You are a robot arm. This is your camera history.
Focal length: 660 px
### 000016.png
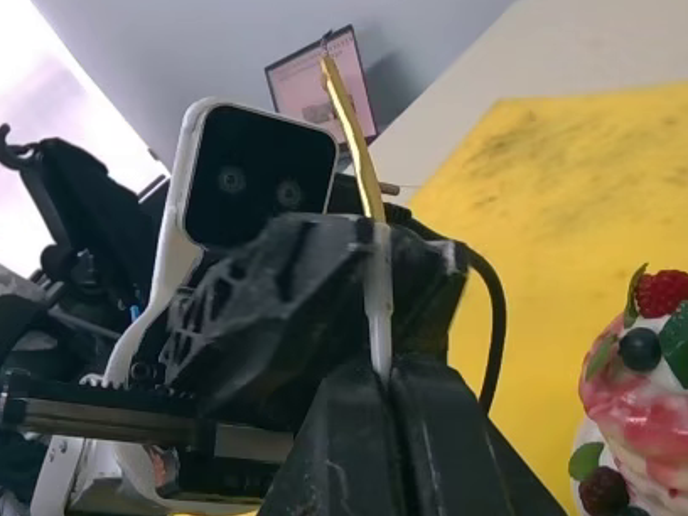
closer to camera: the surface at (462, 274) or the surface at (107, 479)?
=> the surface at (462, 274)
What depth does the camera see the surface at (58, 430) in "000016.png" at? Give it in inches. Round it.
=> 5 inches
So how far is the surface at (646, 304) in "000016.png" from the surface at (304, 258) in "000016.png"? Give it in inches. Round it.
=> 6 inches
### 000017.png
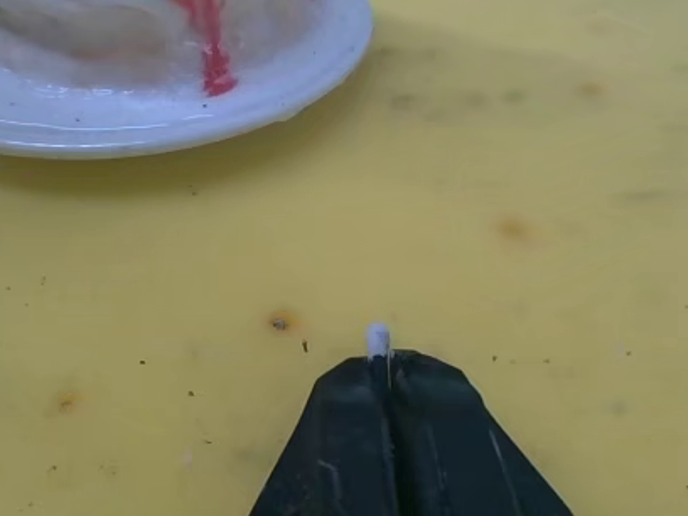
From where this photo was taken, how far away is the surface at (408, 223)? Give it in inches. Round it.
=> 5 inches
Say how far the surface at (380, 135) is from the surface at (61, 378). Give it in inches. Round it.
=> 3 inches
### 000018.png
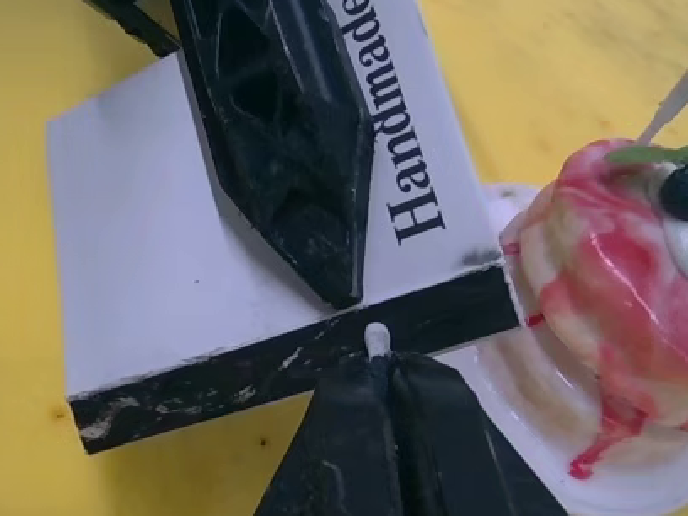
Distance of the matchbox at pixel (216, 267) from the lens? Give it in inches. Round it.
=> 5 inches
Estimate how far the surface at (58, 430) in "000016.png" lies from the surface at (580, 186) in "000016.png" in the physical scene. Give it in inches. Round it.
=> 16 inches
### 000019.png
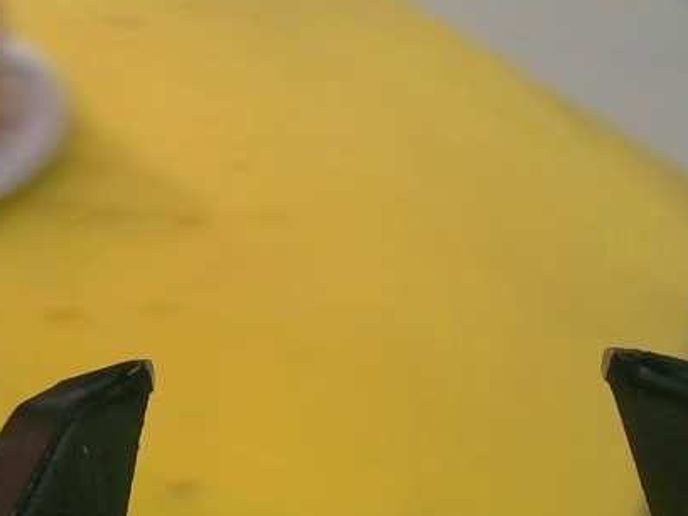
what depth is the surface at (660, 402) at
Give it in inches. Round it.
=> 3 inches
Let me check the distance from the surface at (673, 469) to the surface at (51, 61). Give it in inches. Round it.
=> 11 inches
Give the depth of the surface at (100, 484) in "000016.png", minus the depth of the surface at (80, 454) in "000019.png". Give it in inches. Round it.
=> 7 inches
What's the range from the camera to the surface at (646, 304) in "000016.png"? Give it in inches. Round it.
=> 9 inches
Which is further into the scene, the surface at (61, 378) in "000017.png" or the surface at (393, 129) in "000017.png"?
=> the surface at (393, 129) in "000017.png"
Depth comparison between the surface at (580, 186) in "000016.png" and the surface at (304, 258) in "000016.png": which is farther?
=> the surface at (580, 186) in "000016.png"
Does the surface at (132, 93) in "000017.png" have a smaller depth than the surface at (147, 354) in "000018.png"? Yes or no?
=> no
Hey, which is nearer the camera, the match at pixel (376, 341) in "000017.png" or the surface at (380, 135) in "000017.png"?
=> the match at pixel (376, 341) in "000017.png"
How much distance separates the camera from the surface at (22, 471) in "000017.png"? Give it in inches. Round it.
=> 4 inches
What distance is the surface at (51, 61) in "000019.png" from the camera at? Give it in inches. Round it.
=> 11 inches
